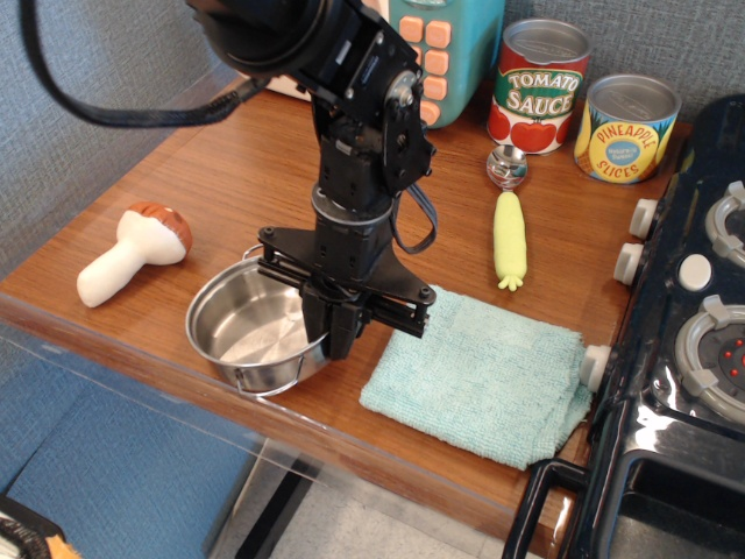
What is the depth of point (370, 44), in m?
0.258
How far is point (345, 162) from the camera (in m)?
0.317
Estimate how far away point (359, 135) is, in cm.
31.8
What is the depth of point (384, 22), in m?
0.253
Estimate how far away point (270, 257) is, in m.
0.393
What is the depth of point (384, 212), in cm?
33.6
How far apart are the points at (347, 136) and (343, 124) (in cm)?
1.0
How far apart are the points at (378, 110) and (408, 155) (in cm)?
3.9
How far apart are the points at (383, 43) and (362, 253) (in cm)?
11.6
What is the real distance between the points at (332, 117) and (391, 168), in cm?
4.4
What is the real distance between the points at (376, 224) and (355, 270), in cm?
3.4
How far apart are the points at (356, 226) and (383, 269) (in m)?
0.049
